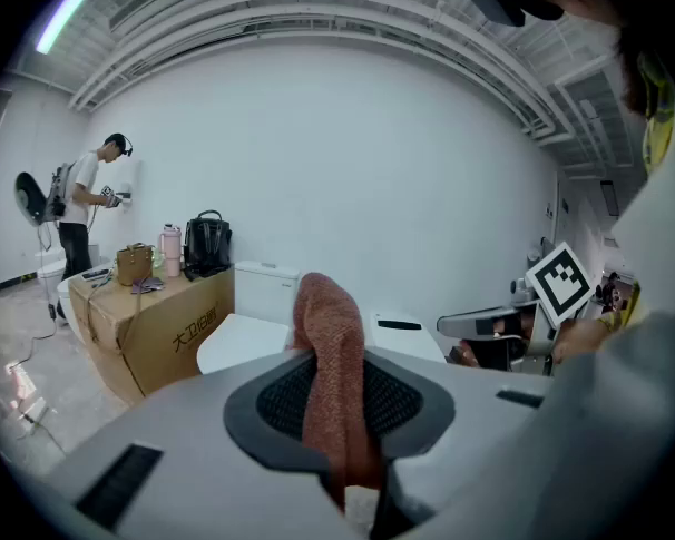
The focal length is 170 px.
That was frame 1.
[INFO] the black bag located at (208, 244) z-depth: 30.5 in.
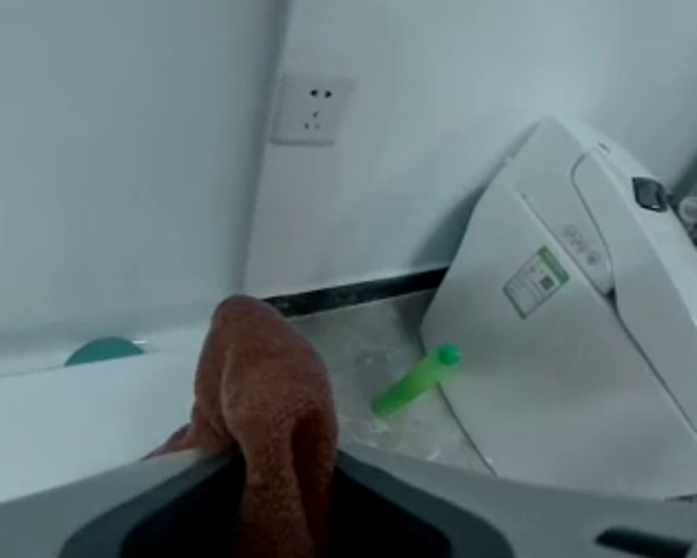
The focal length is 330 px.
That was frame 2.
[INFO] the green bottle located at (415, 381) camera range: 21.0 in.
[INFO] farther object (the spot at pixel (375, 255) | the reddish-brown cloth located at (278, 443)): The spot at pixel (375, 255).
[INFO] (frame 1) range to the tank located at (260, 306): 34.8 in.
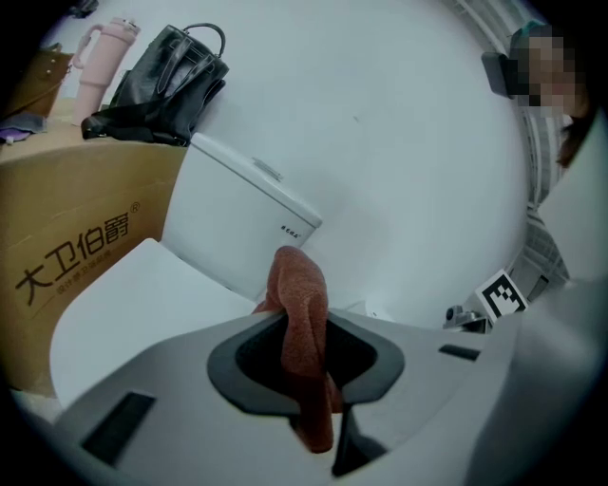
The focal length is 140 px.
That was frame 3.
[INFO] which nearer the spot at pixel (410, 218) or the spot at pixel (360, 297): The spot at pixel (410, 218).
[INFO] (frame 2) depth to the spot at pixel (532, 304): 19.6 in.
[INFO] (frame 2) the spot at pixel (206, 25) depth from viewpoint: 3.2 in.
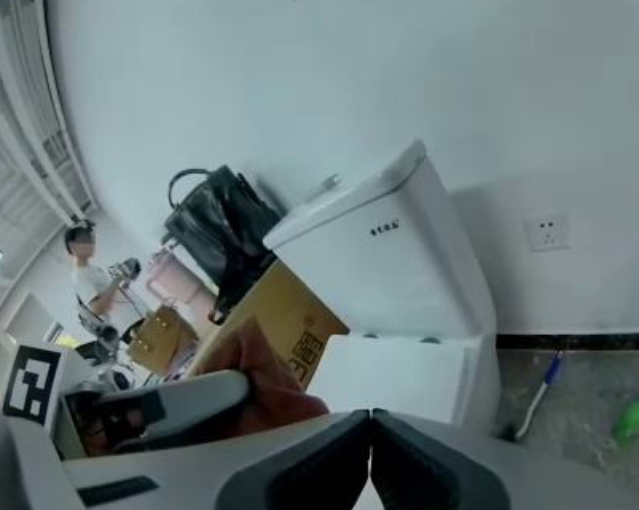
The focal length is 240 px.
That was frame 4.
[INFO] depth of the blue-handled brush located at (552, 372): 16.9 in.
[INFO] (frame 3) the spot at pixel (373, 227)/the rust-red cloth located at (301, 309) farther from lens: The spot at pixel (373, 227).
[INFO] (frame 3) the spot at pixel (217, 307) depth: 11.5 in.
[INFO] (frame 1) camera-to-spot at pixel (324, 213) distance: 39.2 in.
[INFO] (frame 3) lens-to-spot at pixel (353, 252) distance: 23.9 in.
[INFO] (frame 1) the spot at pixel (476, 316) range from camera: 6.4 in.
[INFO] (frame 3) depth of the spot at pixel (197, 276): 12.0 in.
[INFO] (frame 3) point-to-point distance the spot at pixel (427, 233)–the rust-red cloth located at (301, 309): 30.7 in.
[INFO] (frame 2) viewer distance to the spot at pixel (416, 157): 19.3 in.
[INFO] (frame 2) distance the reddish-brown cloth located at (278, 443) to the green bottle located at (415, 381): 19.0 in.
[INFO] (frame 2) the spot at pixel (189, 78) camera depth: 3.6 in.
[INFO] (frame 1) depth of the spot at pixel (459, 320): 7.2 in.
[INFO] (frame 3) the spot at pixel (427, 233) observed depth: 22.7 in.
